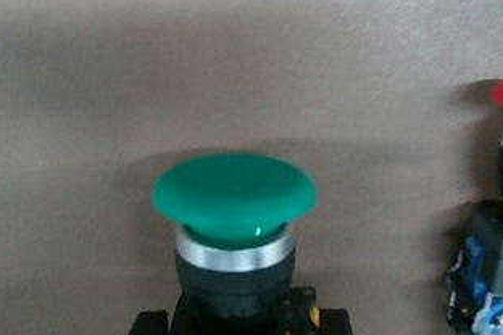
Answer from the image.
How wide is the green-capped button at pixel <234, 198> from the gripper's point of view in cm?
3.6 cm
